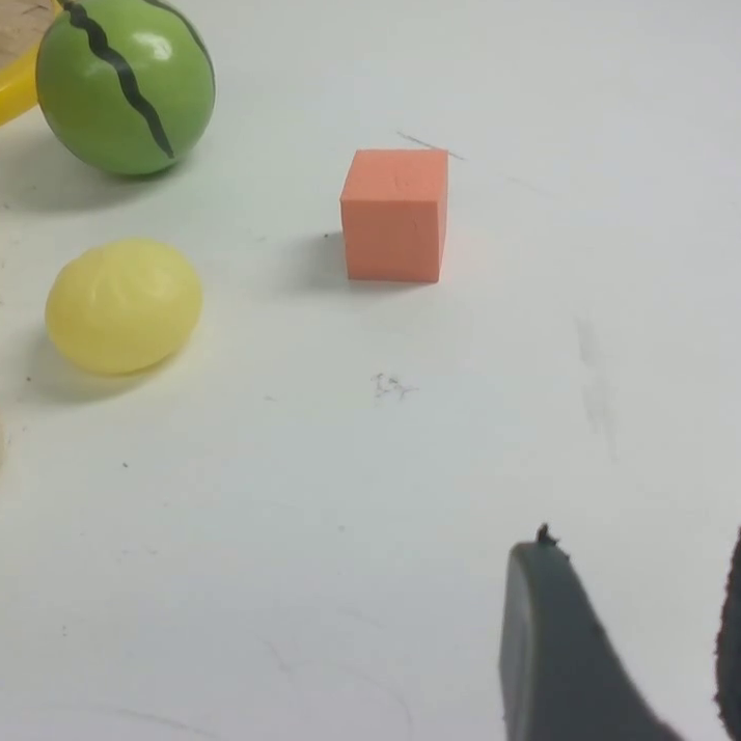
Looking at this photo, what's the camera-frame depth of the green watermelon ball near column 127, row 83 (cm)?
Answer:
36.7
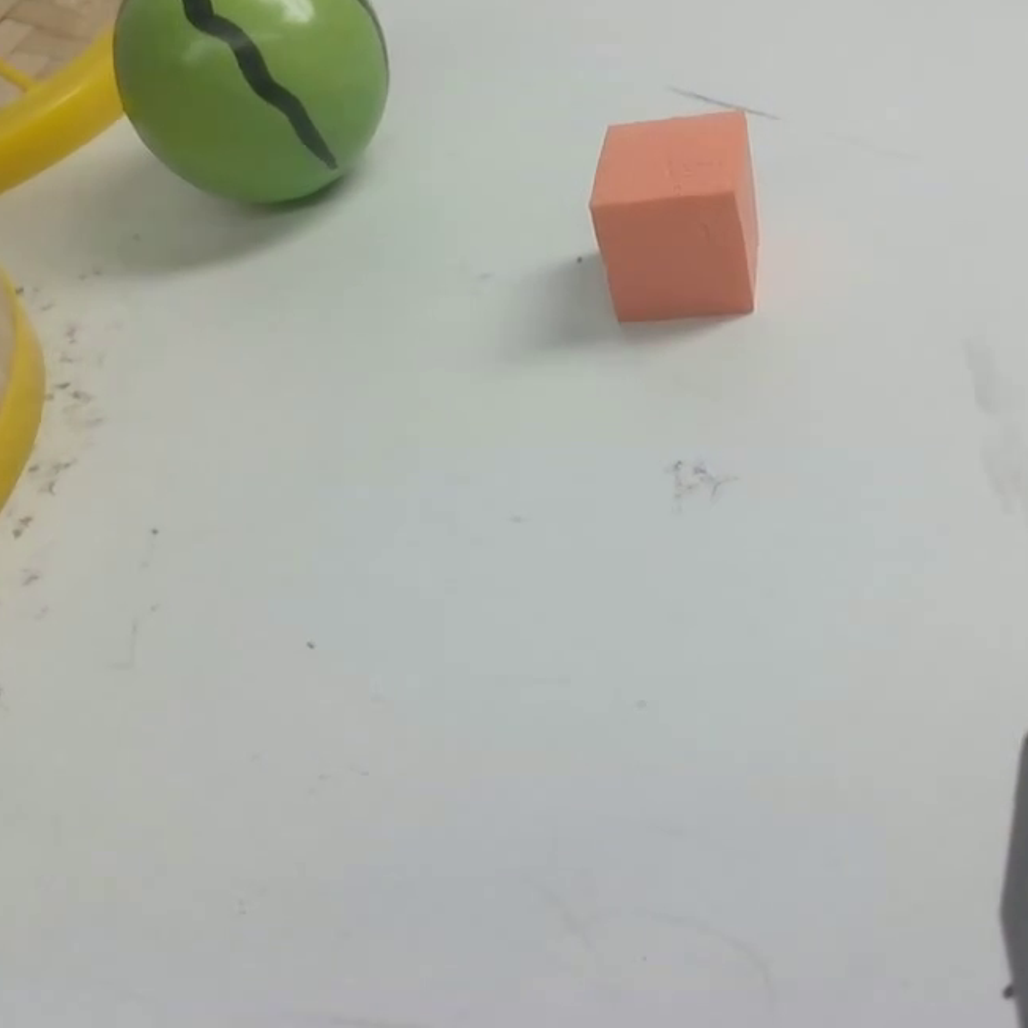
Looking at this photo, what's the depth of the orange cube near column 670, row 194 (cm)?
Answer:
31.5
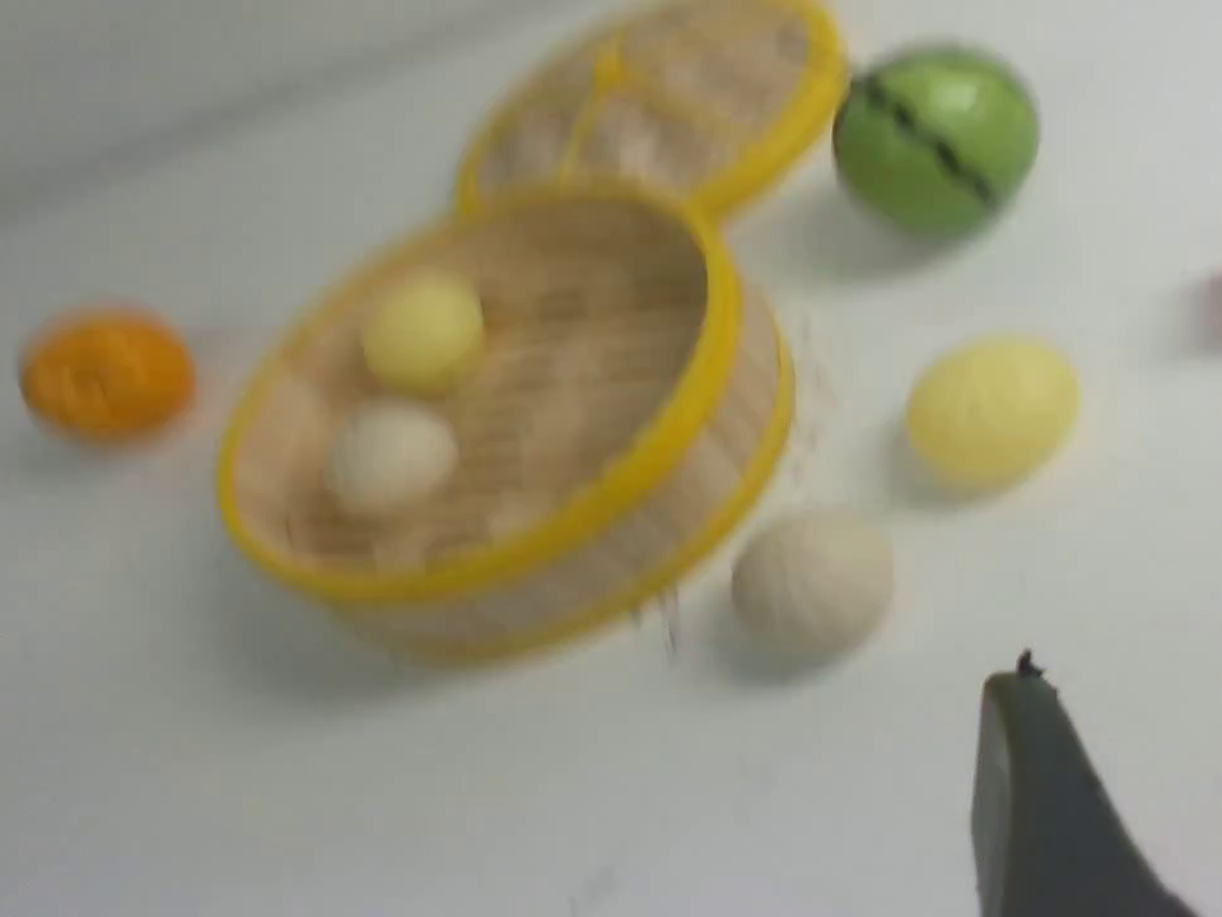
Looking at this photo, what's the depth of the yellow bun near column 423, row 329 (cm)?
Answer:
48.0
